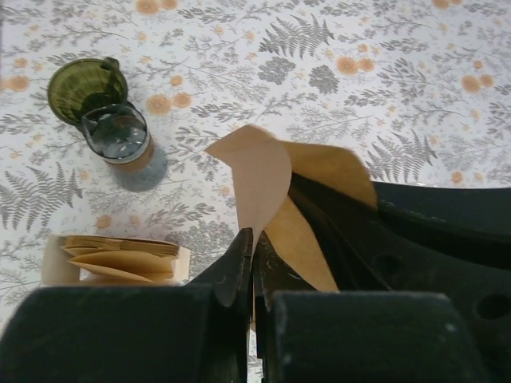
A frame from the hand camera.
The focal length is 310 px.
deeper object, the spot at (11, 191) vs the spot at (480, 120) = the spot at (480, 120)
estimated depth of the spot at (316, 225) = 14.2 cm
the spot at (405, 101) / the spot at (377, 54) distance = 11.1 cm
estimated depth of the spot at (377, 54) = 61.0 cm
